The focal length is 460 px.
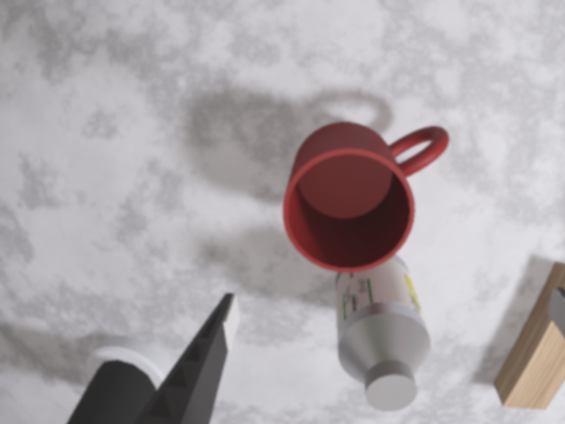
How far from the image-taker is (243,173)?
0.338 m

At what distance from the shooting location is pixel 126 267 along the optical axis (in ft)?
1.240

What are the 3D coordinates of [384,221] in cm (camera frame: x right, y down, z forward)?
(6.8, 0.6, 29.9)

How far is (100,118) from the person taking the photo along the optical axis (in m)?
0.332

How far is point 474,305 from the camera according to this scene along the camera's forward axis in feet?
1.186

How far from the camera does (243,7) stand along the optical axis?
294 mm

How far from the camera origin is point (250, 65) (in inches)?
12.15

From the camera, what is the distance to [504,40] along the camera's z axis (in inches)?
11.11

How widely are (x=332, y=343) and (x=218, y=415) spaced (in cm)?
15.1

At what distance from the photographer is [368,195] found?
0.331 m

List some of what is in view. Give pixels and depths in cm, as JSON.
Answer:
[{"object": "block", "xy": [543, 343], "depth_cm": 33.1}, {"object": "bottle", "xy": [381, 333], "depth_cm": 26.0}, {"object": "mug", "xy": [354, 194], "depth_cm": 33.1}]

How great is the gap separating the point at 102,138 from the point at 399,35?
9.18 inches

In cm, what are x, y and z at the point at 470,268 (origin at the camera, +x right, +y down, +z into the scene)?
(15.2, 4.6, 34.9)
